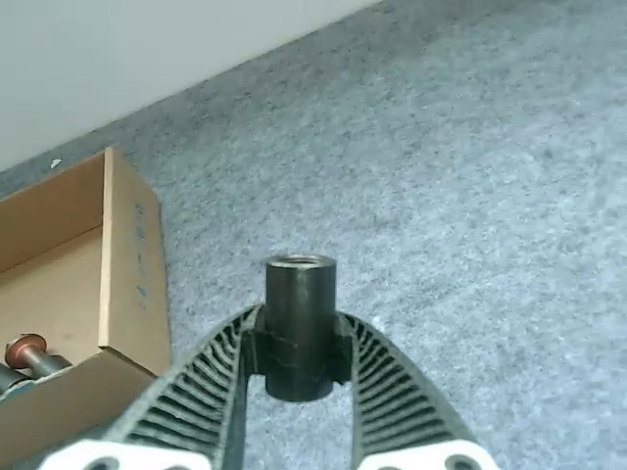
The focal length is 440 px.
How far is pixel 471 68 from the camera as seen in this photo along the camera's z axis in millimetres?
307

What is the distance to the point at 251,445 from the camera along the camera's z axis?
190 mm

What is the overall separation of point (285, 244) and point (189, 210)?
0.290ft

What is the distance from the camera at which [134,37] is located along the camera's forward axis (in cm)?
38.2

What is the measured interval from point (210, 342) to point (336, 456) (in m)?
0.101

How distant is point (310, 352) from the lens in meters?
0.112

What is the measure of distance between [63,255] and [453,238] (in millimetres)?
265

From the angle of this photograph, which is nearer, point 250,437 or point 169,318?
point 250,437

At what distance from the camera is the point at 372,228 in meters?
0.245

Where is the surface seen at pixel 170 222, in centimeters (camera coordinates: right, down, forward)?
(-10.5, -0.9, 30.3)

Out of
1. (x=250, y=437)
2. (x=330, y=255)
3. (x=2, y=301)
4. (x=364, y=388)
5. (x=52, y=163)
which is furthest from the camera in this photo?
(x=52, y=163)

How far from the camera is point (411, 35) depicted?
356 mm

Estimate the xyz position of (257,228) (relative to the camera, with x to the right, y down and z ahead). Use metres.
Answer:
(-0.042, -0.004, 0.273)

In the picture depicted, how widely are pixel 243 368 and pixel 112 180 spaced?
197mm

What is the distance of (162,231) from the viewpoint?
298 millimetres

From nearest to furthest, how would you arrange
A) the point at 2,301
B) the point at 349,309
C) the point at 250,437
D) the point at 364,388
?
1. the point at 364,388
2. the point at 250,437
3. the point at 349,309
4. the point at 2,301

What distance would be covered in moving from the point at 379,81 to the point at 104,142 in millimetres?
255

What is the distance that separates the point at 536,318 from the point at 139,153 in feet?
1.067

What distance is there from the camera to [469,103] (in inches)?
11.23

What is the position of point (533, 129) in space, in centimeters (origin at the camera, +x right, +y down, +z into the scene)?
(12.0, -6.1, 25.4)

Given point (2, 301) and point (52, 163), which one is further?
point (52, 163)

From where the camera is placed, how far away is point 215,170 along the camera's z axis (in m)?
0.325

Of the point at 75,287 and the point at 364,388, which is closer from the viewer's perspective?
the point at 364,388
